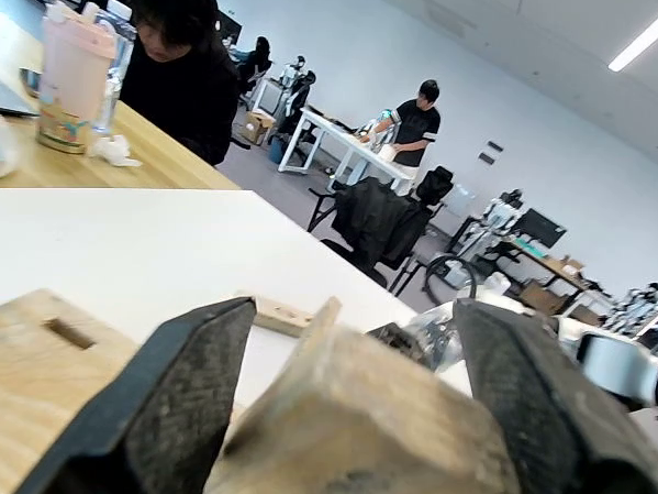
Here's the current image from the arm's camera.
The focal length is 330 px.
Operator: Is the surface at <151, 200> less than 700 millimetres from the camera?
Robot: yes
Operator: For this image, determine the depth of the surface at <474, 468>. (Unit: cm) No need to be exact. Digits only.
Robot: 6
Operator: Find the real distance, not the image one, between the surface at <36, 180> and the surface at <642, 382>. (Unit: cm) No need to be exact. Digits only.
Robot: 71
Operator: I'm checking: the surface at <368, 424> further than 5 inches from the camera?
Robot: no
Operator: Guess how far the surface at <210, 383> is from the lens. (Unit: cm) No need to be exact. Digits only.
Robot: 7
